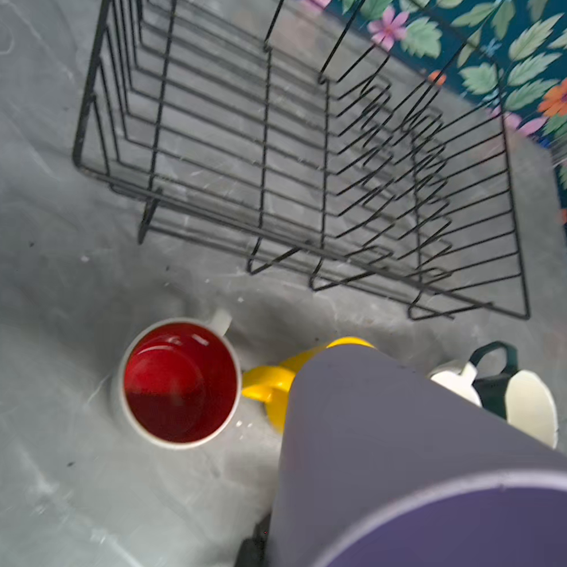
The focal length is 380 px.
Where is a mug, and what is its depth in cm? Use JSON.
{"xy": [179, 376], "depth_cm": 33.5}
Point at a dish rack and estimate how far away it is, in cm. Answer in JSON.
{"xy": [301, 154], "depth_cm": 45.9}
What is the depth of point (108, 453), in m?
0.306
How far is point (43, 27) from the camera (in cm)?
34.8
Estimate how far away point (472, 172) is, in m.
0.626
